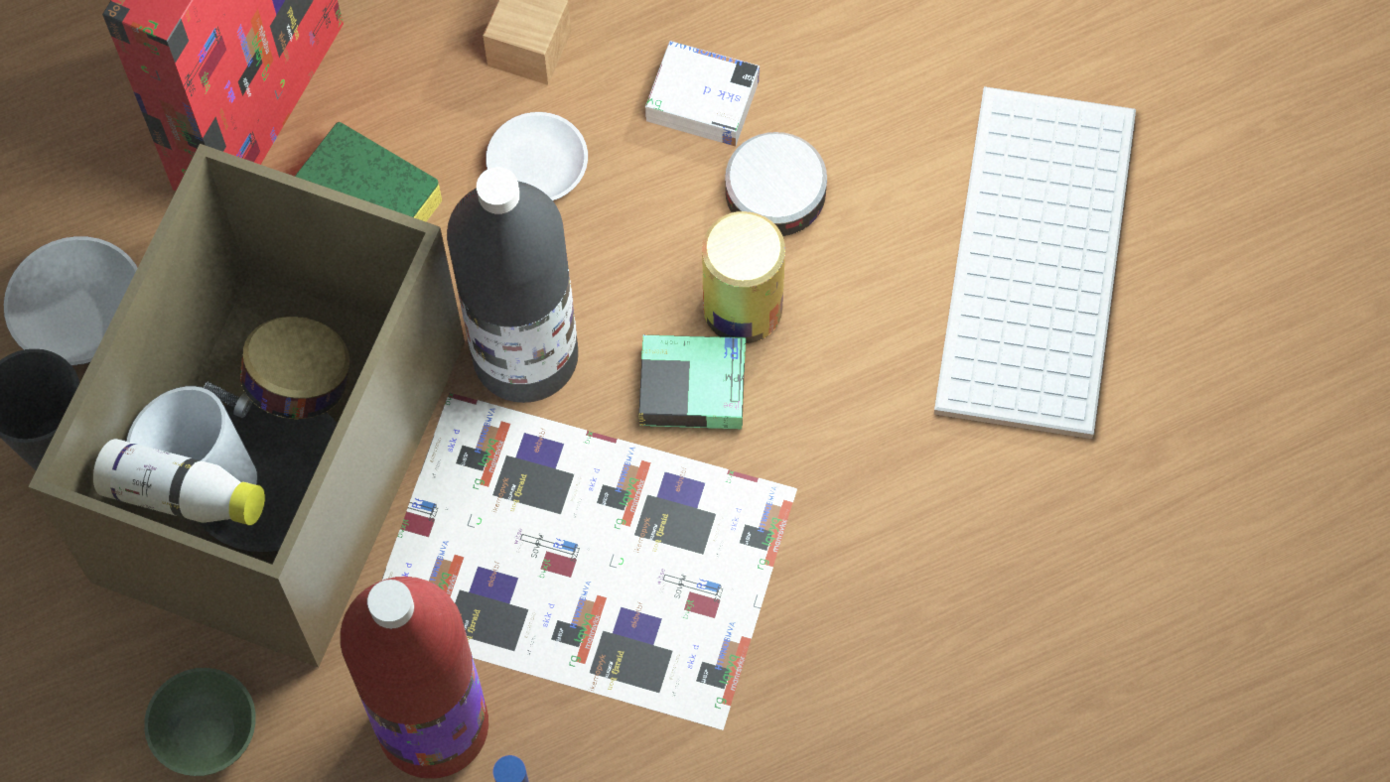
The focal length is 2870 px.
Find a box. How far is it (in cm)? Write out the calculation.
Pixel: (702, 93)
Endpoints: (655, 79), (748, 106)
Span in the image = √((748 − 655)² + (106 − 79)²) = 97 px
Actual span ≈ 8.3 cm
Distance from the camera = focal length × actual span ÷ span in the image = 2870 × 8.3 ÷ 97 = 245.6 cm
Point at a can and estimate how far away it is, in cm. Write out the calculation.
Pixel: (777, 181)
Endpoints: (729, 158), (824, 202)
Span in the image = √((824 − 729)² + (202 − 158)²) = 105 px
Actual span ≈ 8.8 cm
Distance from the camera = focal length × actual span ÷ span in the image = 2870 × 8.8 ÷ 105 = 240.5 cm
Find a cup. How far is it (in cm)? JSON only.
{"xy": [34, 400], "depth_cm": 231.7}
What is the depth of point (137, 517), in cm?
208.8
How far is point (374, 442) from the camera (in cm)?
220.3
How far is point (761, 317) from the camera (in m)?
2.33
